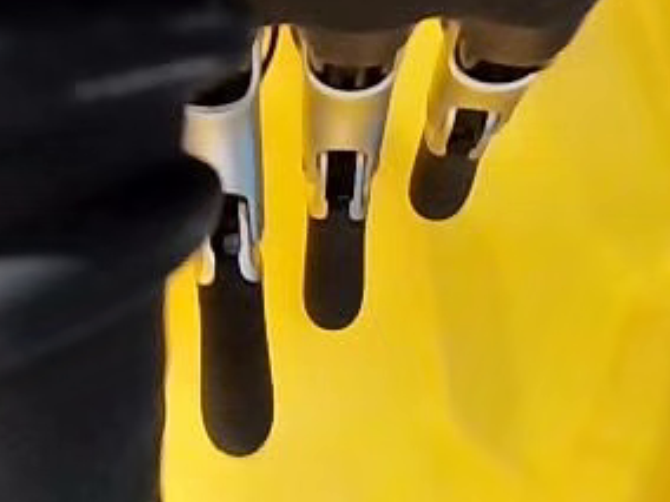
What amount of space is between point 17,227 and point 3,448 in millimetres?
19

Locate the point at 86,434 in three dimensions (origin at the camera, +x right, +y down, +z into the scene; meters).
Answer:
(-0.022, 0.016, 0.061)

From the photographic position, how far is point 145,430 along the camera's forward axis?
0.07 m

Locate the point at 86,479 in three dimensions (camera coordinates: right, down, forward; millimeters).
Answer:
(-22, 21, 62)

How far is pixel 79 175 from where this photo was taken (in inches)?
2.07

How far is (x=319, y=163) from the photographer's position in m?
0.14

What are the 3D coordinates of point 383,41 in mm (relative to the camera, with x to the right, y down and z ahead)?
(7, -31, 106)

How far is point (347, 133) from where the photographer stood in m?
0.13

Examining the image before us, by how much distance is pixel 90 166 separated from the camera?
0.05m

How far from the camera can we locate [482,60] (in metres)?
0.12

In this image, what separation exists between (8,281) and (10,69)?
0.01 metres

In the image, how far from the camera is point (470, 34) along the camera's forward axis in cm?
10.6

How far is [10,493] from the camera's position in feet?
0.19

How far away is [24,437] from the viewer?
0.186ft
